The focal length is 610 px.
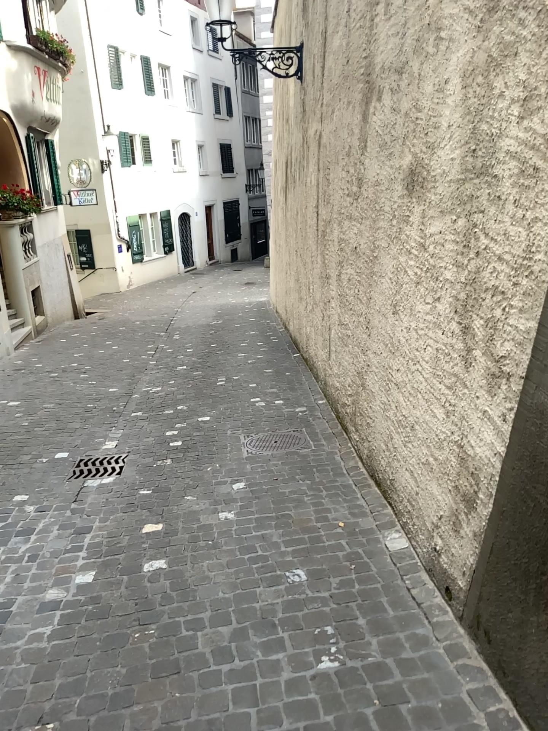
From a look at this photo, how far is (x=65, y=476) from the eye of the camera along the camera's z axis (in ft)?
13.9

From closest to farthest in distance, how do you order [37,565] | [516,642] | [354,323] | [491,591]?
[516,642] < [491,591] < [37,565] < [354,323]

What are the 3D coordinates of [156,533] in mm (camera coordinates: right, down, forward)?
(-618, 942, 3244)

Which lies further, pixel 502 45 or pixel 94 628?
pixel 94 628

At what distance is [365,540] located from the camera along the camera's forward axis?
2.97 m

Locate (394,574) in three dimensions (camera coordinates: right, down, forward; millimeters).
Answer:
(520, 929, 2607)

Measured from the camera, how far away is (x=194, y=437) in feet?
16.1

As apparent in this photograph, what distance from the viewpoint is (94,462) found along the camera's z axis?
14.6 ft

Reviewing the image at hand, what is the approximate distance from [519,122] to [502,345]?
2.06ft

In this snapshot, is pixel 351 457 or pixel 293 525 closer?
pixel 293 525

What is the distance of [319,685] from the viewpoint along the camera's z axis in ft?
6.59

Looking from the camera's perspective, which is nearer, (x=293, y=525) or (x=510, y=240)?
(x=510, y=240)

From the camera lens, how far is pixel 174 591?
2.65 metres

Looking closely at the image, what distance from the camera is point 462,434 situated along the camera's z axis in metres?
2.12

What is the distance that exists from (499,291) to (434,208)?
2.25 ft

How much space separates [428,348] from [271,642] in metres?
1.28

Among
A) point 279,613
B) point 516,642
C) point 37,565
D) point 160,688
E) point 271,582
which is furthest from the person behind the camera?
point 37,565

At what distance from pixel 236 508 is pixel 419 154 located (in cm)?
212

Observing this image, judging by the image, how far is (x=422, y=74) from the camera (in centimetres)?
253

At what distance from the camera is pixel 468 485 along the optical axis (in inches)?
82.0

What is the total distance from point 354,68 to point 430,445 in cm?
260

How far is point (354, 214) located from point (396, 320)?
1.21m

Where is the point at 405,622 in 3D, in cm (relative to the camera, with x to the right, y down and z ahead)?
(50, 99, 228)
